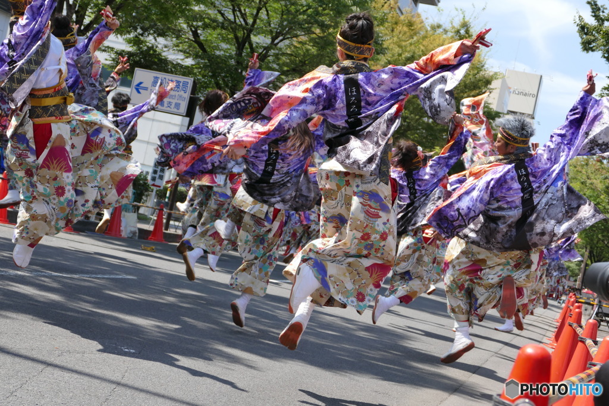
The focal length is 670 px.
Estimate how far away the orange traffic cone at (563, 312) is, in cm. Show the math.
Edges: (570, 302), (555, 321)
Actual span ≈ 34.5 cm
Span in pixels = √((570 − 555)² + (321 − 302)²) = 24 px
Depth = focal length × actual span ÷ span in pixels = 670 × 34.5 ÷ 24 = 963.1 cm
